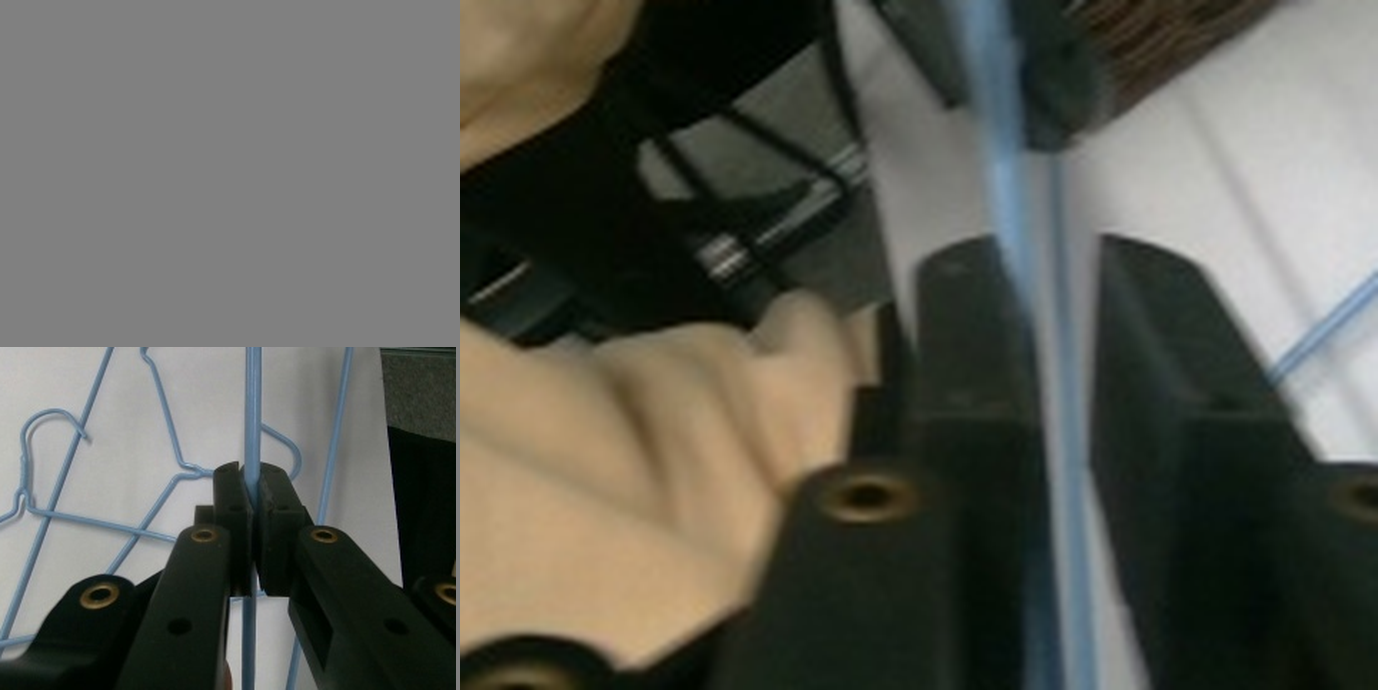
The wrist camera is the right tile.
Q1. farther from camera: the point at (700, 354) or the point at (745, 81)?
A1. The point at (745, 81)

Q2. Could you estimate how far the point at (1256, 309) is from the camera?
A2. 292 mm

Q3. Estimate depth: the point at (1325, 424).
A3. 267 mm

